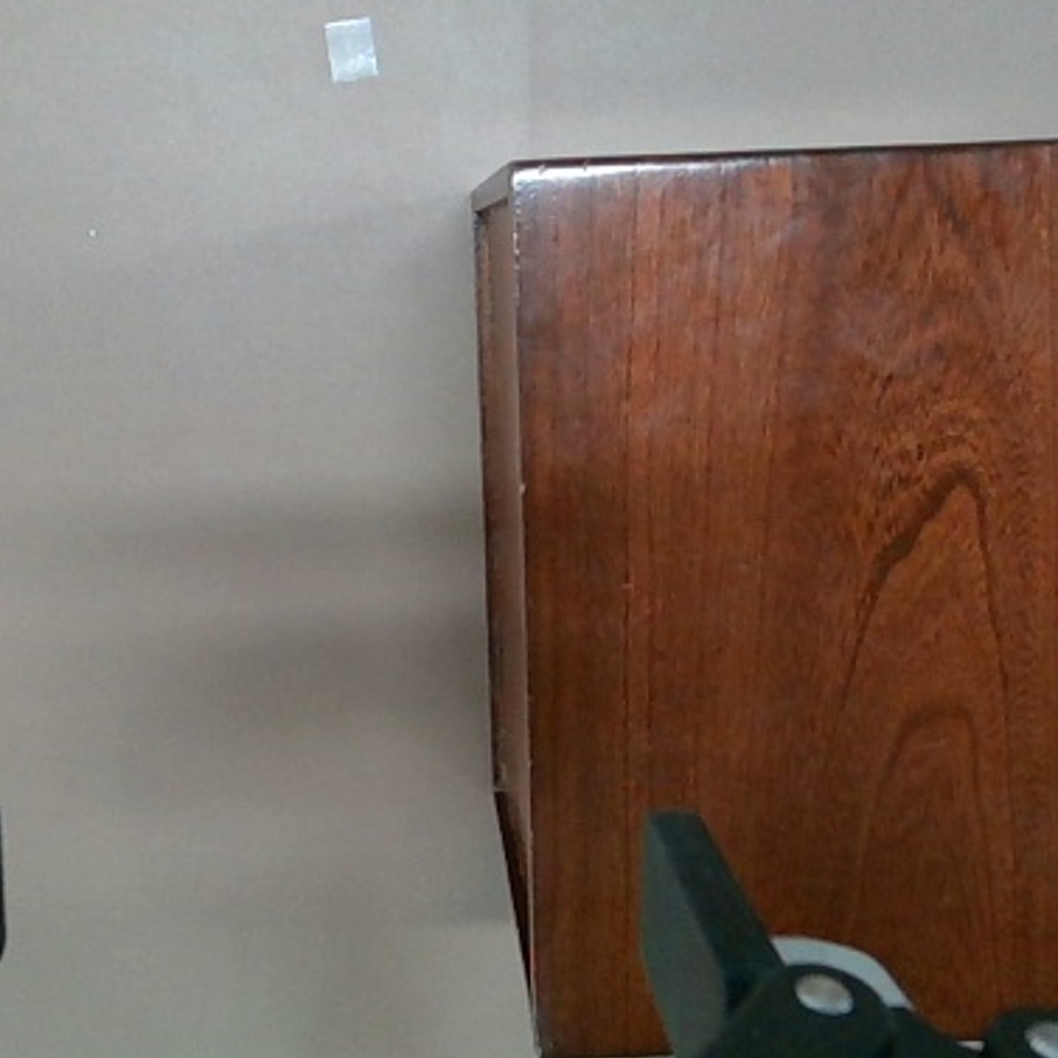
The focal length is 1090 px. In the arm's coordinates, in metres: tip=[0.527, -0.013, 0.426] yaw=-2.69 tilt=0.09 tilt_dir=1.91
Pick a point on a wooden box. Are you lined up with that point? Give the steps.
Wooden box: pixel (862, 585)
Going straight down, the gripper lands at: (382, 395)
Offset right in the picture ≈ 0.177 m
Offset up in the picture ≈ -0.040 m
Picture right, in the arm's axes = (cos(yaw), sin(yaw)) = (cos(-2.69), sin(-2.69)) = (-0.900, -0.436)
Picture up, in the arm's axes = (-sin(yaw), cos(yaw)) = (0.436, -0.900)
Move = offset right × picture right + offset up × picture up = 0.177 × (-0.900, -0.436) + (-0.040) × (0.436, -0.900) = (-0.177, -0.041) m
Goal = tip + move = (0.527, -0.013) + (-0.177, -0.041) = (0.350, -0.054) m
Distance to move = √((-0.177)² + (-0.041)²) = 0.182 m
Lined up (within 0.02 m)? 0.182 ≥ 0.02, so no
